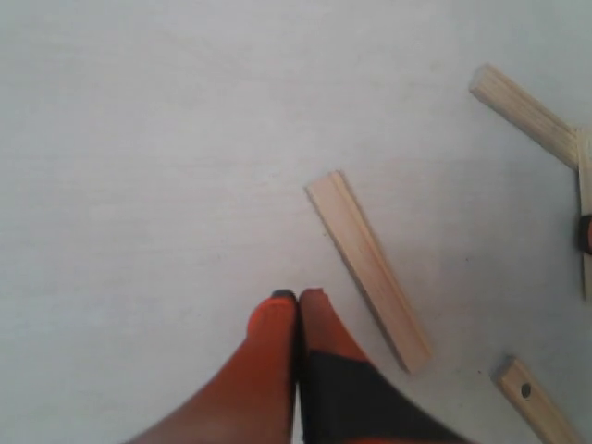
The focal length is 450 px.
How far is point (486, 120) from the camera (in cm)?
26.9
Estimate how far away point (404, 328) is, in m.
0.23
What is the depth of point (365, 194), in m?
0.24
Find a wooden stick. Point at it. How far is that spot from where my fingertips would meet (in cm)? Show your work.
Where the fingertips would meet: pixel (300, 322), depth ≈ 12.0 cm
Wooden stick: pixel (329, 193), depth ≈ 22.5 cm
Forward = object depth − fingertip depth = 22.5 − 12.0 = 10.5 cm
Right of the fingertips ≈ 1.6 cm
Down from the fingertips ≈ -3.6 cm
Total distance = √(forward² + right² + down²) = √(10.5² + 1.6² + (-3.6)²) = 11.2 cm
